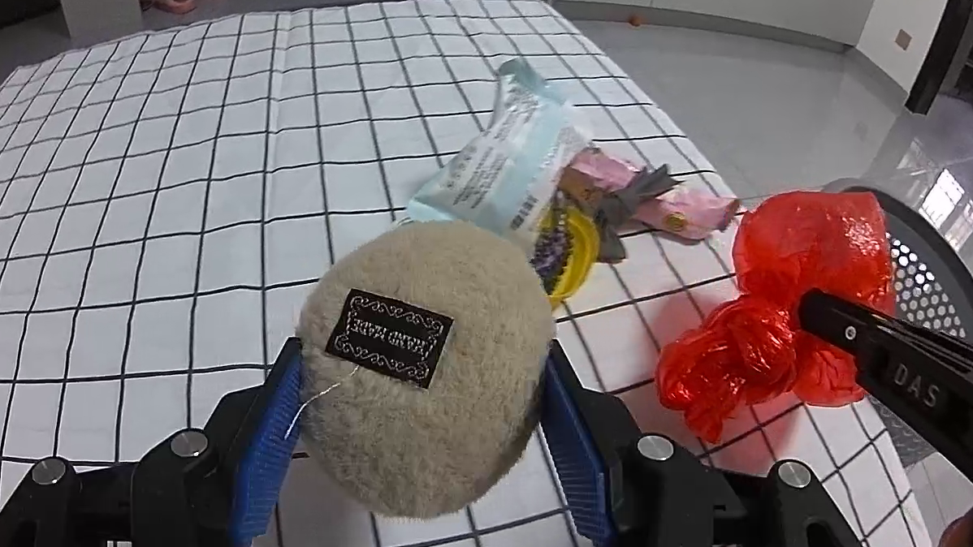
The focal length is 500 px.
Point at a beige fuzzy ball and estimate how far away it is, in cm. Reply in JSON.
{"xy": [402, 447], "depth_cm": 9.5}
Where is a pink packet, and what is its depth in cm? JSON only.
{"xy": [686, 213], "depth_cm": 27.5}
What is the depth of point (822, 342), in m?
0.152
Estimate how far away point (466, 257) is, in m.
0.113
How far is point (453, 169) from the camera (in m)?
0.241
